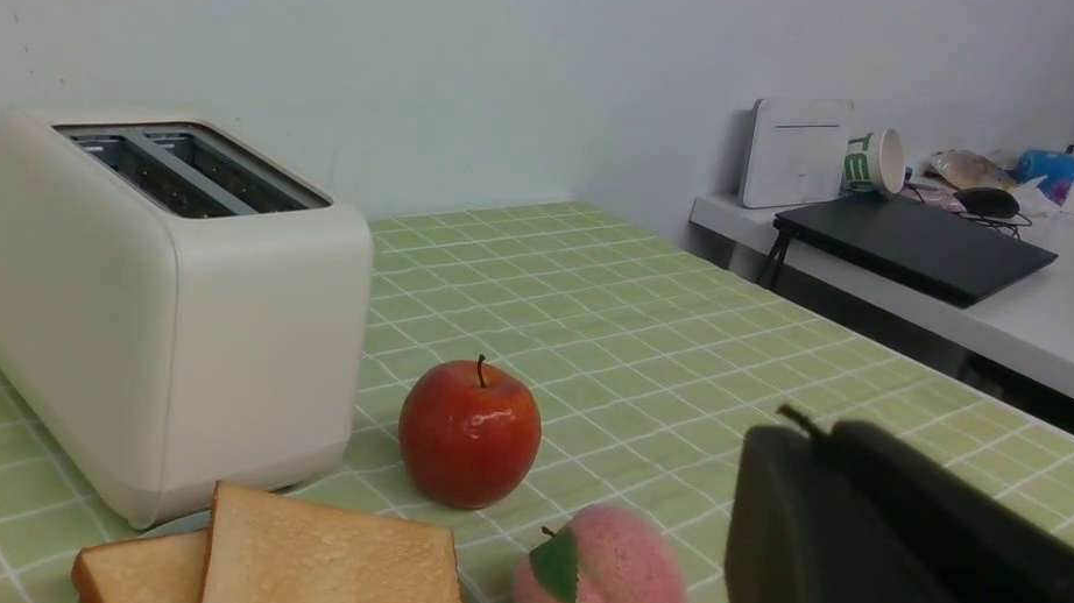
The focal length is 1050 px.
[request] To keep the slice at (x=323, y=573) from colliding with the pink peach at (x=598, y=582), which sideways direction in the image should it not be moved, right or left?
[reply] right
[request] Discarding the one that sits higher in the picture, which of the slice at (x=323, y=573) or the red apple at (x=468, y=416) is kept?
[reply] the slice
[request] If the slice at (x=323, y=573) were nudged slightly leftward in the image, would it get farther sideways from the pink peach at (x=598, y=582)?
[reply] yes
